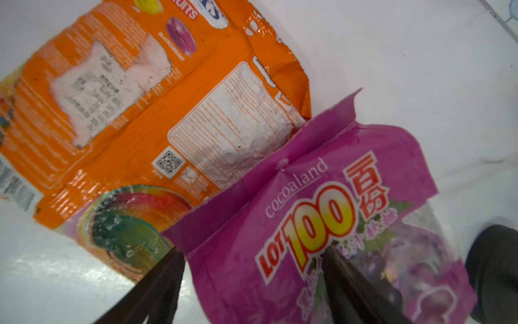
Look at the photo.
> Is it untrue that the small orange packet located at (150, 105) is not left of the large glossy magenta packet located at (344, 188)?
yes
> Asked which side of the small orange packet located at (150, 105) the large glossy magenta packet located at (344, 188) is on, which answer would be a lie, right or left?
left
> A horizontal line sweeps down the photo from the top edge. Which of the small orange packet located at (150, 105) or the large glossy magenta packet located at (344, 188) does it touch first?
the small orange packet
